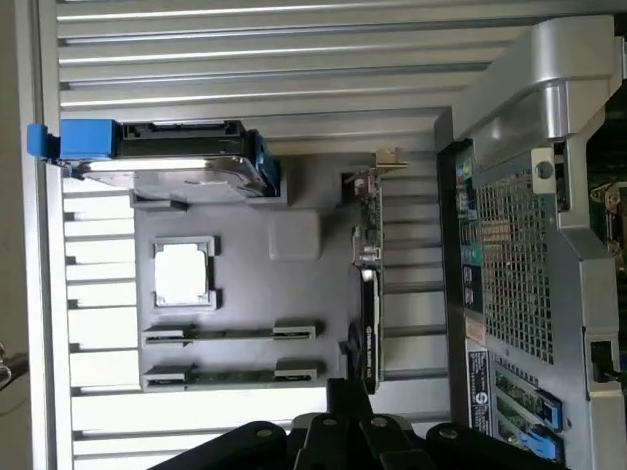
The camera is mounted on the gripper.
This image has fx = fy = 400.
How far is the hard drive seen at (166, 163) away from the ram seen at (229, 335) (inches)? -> Approx. 7.3 in
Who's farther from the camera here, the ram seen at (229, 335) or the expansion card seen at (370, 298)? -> The ram
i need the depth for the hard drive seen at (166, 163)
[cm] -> Approx. 20.7 cm
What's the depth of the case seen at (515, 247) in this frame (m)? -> Approx. 0.250 m
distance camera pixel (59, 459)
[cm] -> Approx. 35.1 cm
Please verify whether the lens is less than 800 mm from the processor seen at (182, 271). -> Yep
